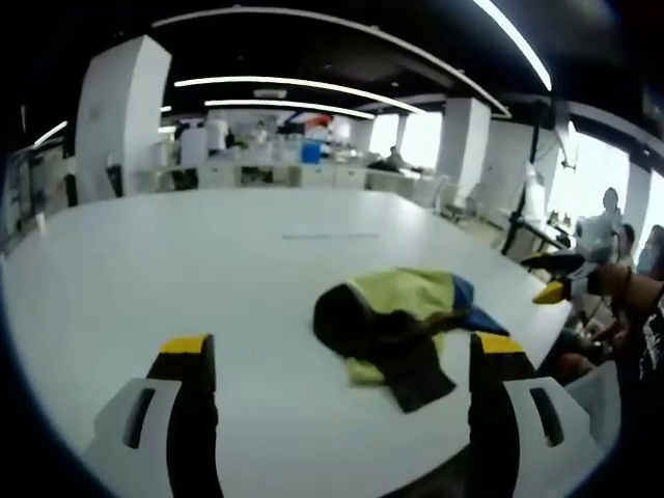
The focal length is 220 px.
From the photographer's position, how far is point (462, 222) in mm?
3785

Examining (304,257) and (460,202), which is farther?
(460,202)

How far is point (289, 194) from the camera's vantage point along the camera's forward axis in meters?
1.00

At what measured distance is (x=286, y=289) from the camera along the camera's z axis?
1.246ft

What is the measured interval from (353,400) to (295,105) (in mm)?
6775

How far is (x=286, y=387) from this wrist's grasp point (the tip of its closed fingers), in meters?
0.16

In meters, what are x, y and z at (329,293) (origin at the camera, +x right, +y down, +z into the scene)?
(-0.016, 0.071, 0.316)

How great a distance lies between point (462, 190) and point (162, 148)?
4.87 metres

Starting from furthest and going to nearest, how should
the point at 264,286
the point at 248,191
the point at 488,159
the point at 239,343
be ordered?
the point at 488,159, the point at 248,191, the point at 264,286, the point at 239,343

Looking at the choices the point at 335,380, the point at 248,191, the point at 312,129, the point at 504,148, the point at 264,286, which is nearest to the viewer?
the point at 335,380

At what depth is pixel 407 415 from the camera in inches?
7.35

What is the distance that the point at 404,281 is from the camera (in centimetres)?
38.0

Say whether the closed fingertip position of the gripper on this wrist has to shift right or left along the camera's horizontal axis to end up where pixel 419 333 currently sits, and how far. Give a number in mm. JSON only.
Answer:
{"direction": "right", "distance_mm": 114}

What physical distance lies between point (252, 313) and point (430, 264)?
0.44 m

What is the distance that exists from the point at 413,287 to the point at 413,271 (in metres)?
0.07

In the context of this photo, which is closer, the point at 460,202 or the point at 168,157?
the point at 168,157

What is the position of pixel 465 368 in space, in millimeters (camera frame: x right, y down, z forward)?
(183, 183, 248)

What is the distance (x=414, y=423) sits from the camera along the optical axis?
0.18 m

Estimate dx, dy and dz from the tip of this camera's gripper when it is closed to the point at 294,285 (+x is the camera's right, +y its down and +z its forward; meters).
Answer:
(-0.082, 0.026, 0.270)

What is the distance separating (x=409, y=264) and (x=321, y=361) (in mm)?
354

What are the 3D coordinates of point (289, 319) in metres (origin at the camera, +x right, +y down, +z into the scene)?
(-0.077, 0.114, 0.317)

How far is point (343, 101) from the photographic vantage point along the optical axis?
561.7 centimetres

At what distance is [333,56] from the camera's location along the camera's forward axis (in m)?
2.91

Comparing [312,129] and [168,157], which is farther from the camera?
[312,129]

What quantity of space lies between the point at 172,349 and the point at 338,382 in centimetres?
21.2

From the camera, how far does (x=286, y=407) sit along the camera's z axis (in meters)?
0.19

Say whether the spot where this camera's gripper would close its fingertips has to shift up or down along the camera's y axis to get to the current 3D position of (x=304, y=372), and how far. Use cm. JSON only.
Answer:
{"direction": "down", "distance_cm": 10.7}
